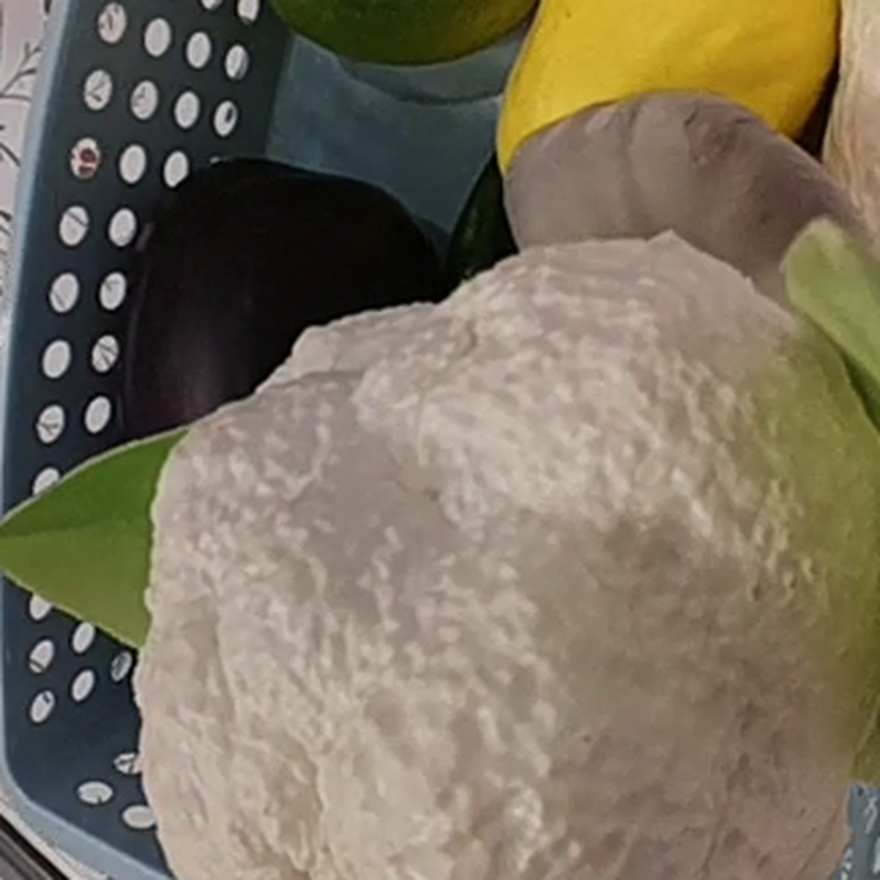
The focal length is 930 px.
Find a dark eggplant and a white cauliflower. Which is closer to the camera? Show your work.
Dark eggplant: at (260, 250), depth ≈ 17.5 cm
White cauliflower: at (534, 605), depth ≈ 7.3 cm
Compare the depths: 7.3 < 17.5
Answer: white cauliflower
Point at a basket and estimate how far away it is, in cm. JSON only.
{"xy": [176, 72], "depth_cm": 19.5}
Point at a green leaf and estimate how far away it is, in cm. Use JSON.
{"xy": [77, 547], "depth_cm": 13.7}
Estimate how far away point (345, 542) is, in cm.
8.4
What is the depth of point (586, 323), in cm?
8.5
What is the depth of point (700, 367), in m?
0.081
